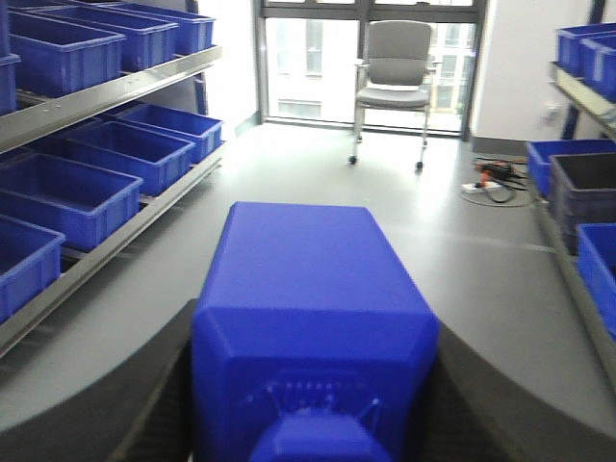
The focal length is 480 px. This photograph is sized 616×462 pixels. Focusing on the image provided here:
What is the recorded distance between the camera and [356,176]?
2993 mm

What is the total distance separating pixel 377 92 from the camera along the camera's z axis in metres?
3.21

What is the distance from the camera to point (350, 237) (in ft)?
0.41

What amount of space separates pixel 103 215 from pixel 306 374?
1776mm

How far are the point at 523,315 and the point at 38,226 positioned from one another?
168.9 centimetres

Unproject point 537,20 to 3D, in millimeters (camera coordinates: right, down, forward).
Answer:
(1449, -1227, 3010)

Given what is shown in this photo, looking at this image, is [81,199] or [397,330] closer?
[397,330]

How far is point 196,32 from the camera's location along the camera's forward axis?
226.8 centimetres

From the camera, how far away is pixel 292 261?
0.355 ft

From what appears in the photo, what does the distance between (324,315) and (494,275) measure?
2.07 m

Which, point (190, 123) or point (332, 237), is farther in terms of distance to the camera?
point (190, 123)

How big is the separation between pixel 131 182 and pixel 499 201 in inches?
74.95

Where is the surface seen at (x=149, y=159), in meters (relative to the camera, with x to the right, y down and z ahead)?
(-0.780, -0.279, 2.365)

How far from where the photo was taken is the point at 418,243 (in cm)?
224.5

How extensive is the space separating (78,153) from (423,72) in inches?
88.58

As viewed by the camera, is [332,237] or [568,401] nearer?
[332,237]

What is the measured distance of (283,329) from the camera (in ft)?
0.28

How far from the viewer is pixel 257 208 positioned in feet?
0.54

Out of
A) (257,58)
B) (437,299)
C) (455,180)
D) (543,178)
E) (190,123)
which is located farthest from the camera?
(257,58)

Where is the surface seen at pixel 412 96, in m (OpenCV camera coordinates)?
(0.689, -0.778, 3.116)

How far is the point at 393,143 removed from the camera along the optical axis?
11.732ft

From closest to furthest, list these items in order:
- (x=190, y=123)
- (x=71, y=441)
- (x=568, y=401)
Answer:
(x=71, y=441), (x=568, y=401), (x=190, y=123)

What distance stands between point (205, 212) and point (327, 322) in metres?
2.46
